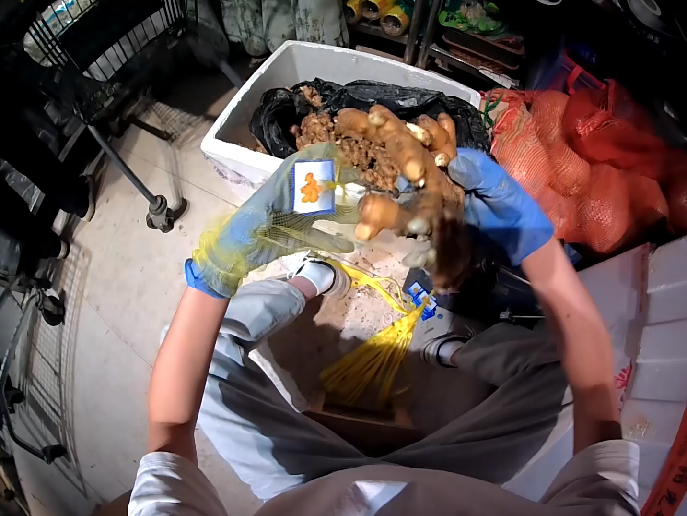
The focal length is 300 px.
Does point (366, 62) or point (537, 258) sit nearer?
point (537, 258)

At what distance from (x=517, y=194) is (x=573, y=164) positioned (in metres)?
0.42

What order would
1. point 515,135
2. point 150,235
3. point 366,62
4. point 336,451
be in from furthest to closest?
point 150,235 → point 366,62 → point 515,135 → point 336,451

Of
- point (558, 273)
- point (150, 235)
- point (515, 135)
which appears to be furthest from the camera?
point (150, 235)

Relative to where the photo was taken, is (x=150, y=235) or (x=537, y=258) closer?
(x=537, y=258)

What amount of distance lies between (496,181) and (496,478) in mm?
467

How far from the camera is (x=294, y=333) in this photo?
761mm

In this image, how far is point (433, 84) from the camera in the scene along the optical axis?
660mm

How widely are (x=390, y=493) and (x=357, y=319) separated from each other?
0.59 m

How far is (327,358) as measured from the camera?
2.513ft

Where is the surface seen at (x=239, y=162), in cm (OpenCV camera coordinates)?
(-23.5, -21.3, 61.3)

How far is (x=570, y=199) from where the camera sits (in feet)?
1.63

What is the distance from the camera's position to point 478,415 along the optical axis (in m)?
0.40

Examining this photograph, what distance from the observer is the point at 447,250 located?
0.18 meters

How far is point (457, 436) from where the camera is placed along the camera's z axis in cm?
38.9

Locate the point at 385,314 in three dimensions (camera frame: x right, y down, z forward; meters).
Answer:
(0.114, 0.155, 0.791)

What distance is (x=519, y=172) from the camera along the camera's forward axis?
0.49 m

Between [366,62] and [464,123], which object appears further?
[366,62]

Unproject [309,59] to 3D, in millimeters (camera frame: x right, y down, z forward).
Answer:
(-112, -593, 733)

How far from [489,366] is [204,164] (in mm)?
1060

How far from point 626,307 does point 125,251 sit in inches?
54.47

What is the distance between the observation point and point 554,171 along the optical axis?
476 mm

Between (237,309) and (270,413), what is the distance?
0.21 meters
